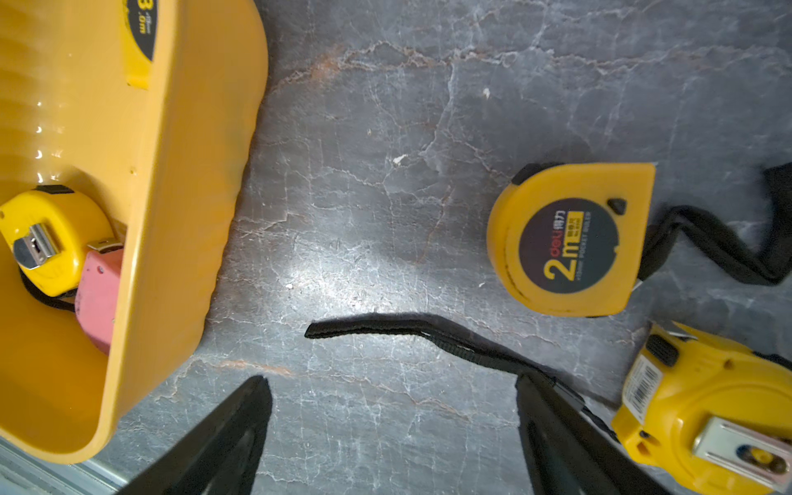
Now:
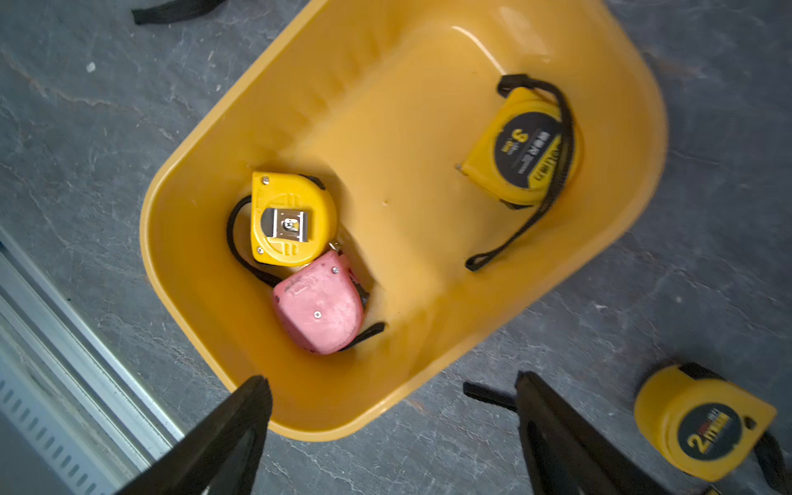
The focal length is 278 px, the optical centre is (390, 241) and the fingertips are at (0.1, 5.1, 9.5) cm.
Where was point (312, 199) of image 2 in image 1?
[43, 210]
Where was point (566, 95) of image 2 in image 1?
out of view
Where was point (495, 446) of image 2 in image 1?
[377, 380]
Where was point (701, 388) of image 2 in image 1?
[526, 192]
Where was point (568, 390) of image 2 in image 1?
[418, 280]
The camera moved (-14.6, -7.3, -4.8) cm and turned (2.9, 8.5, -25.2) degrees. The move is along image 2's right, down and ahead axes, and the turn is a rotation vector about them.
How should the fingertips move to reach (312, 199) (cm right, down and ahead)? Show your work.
Same point in image 1: (43, 210)
Lens distortion: small
Without the rotation = (43, 210) rotated by (-2.9, -8.5, 25.2) degrees = (-19, 35)
Parallax in x = -19 - 312 = -331 px
Pixels from centre = -19 - 390 = -409 px
Depth = (focal length * move right - pixels from centre * move ahead) / parallax = (278 * (-14.6) - (-409) * (-4.8)) / (-331) = (-4058.8 - 1963.2) / (-331) = -6022 / (-331) = 18.2 cm
Right of the camera: about -5.1 cm
Down from the camera: about -2.5 cm
From the fingertips = (right, down, depth) - fingertips = (-5.1, -2.5, 18.2) - (0.1, 5.1, 9.5) = (-5.2, -7.6, 8.7) cm
Between the fingers? no
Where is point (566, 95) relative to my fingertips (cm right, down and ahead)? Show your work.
Same point in image 1: out of view, so can't triangulate
Estimated depth: about 15.0 cm
Right of the camera: about 9.6 cm
Down from the camera: about -7.4 cm
From the fingertips = (right, down, depth) - fingertips = (9.6, -7.4, 15.0) - (0.1, 5.1, 9.5) = (9.5, -12.5, 5.5) cm
Between the fingers? no
